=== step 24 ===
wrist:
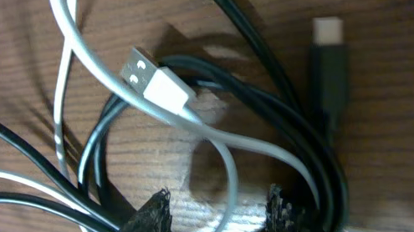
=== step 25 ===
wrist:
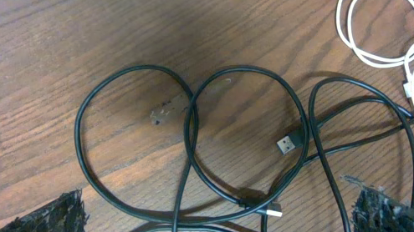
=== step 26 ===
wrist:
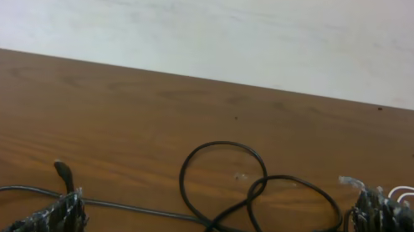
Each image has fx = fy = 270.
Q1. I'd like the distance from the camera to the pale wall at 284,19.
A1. 536 millimetres

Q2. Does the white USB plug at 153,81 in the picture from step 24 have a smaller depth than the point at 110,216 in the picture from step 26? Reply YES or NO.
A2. YES

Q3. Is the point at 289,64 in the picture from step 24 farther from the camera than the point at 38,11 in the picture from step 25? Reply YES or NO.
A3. NO

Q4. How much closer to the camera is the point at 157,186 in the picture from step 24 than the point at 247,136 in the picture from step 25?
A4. 127 millimetres

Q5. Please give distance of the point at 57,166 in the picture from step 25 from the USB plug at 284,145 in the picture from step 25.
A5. 200 millimetres

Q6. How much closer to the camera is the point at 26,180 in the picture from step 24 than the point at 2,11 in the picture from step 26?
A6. 448 millimetres

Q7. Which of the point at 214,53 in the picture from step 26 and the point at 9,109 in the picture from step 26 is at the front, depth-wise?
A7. the point at 9,109 in the picture from step 26

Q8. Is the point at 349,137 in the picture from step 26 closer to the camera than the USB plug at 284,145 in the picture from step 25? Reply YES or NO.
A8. NO

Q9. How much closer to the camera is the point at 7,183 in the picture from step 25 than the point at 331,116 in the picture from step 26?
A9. 298 millimetres

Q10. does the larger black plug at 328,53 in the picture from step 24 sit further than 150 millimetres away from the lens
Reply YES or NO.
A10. NO

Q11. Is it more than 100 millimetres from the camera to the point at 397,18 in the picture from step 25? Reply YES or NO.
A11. YES

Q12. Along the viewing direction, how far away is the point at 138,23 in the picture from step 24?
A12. 107 millimetres

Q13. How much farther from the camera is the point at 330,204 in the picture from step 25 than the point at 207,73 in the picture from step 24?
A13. 139 millimetres

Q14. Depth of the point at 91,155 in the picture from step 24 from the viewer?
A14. 122 millimetres

